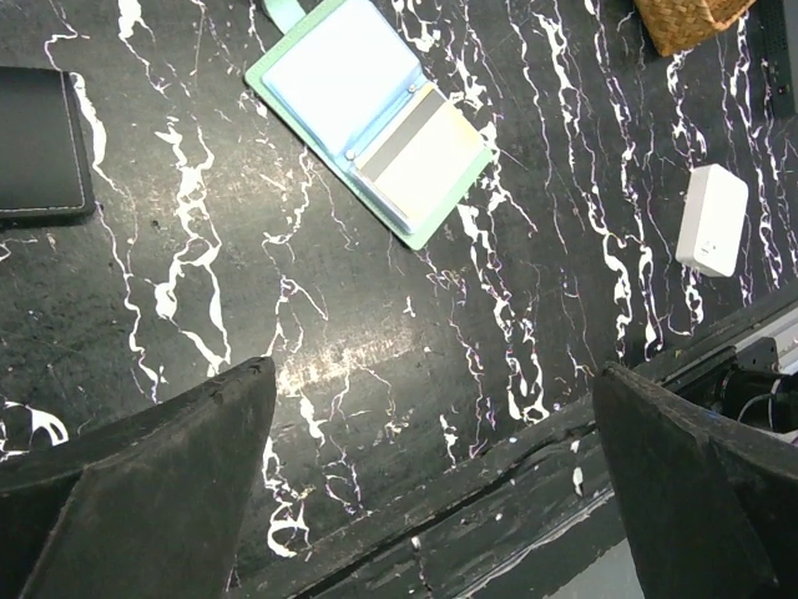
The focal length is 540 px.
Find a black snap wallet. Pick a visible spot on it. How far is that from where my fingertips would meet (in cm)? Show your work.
Where the fingertips would meet: at (431, 369), depth ≈ 14.9 cm
Black snap wallet: at (4, 149), depth ≈ 24.9 cm
Forward = object depth - fingertip depth = 24.9 - 14.9 = 10.0 cm
Right of the fingertips ≈ -20.2 cm
Down from the fingertips ≈ -9.0 cm
Distance = √(forward² + right² + down²) = √(10.0² + (-20.2)² + (-9.0)²) = 24.3 cm
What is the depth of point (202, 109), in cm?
31.8
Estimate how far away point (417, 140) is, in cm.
37.6
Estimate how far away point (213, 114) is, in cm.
32.2
